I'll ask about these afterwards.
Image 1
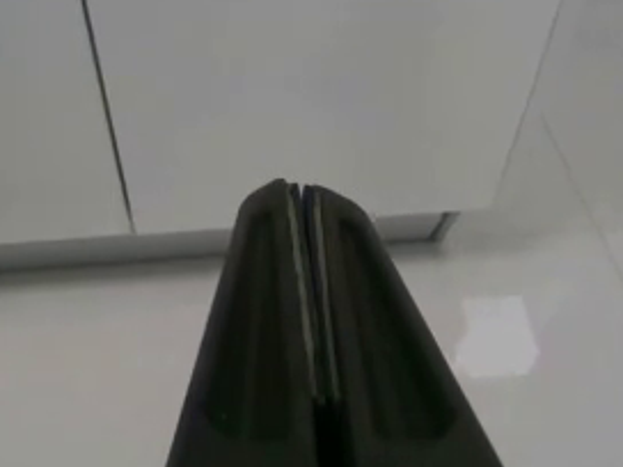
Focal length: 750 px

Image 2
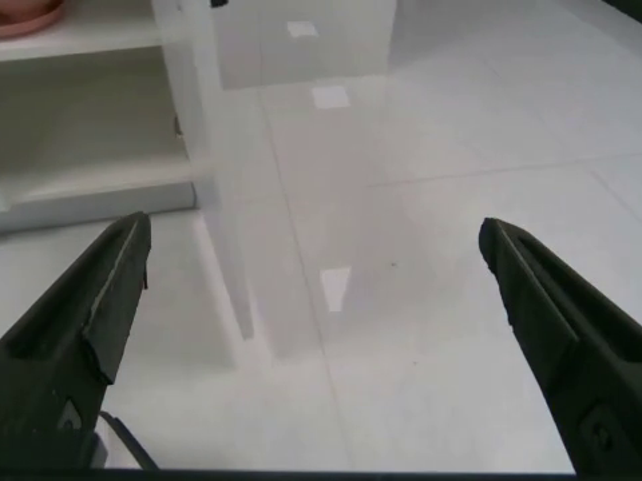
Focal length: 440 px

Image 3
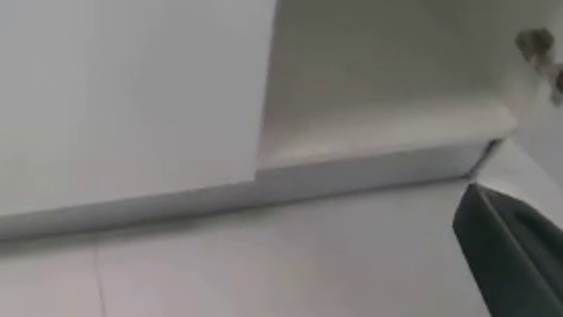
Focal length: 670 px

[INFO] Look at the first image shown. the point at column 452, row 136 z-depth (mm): 793
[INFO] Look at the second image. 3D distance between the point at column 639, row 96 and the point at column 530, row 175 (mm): 548
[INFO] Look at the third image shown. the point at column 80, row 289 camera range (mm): 844
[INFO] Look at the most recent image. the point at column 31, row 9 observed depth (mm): 619
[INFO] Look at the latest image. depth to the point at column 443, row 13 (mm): 1088
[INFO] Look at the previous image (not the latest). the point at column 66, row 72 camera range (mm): 1096
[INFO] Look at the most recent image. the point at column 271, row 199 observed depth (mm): 990
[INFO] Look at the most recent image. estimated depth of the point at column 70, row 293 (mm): 836
